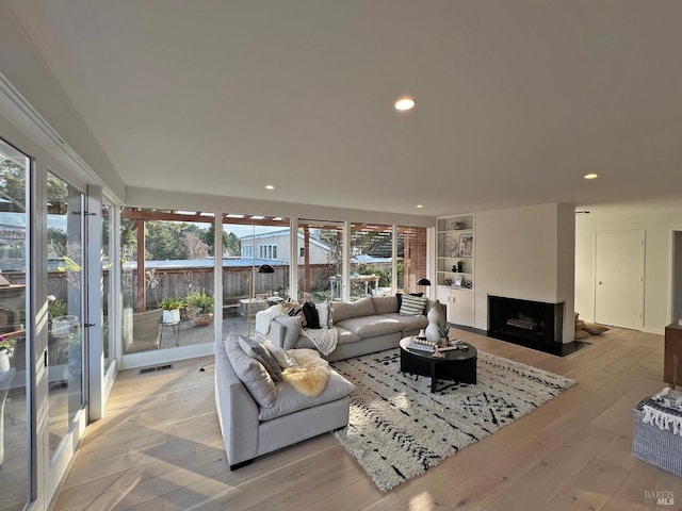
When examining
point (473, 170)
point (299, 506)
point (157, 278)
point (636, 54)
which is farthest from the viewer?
point (157, 278)

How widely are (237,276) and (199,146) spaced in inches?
113

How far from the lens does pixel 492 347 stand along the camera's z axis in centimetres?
499

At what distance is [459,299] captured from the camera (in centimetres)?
669

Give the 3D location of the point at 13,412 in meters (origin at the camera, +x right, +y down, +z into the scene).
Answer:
(-1.75, 0.84, 1.56)

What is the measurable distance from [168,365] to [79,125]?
342cm

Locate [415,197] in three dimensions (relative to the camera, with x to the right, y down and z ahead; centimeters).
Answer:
(119, -93, 471)

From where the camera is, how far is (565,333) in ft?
16.8

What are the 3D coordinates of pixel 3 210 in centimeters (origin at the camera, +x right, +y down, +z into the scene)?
(-170, -23, 147)

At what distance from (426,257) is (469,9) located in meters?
6.60

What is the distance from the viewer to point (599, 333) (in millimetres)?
5703

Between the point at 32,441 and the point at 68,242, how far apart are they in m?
1.52

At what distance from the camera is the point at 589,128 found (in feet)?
6.72

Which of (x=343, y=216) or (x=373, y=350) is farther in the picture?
(x=343, y=216)

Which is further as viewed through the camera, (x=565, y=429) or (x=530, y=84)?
(x=565, y=429)

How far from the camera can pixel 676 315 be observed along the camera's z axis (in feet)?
18.5

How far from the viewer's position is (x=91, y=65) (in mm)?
1419

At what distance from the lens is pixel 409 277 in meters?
7.13

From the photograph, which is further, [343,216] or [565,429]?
[343,216]

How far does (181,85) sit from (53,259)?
5.36 ft

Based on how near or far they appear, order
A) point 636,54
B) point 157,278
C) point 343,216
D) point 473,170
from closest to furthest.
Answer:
point 636,54 < point 473,170 < point 157,278 < point 343,216

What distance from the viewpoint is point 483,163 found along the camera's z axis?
290cm

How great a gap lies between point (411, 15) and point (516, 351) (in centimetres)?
513
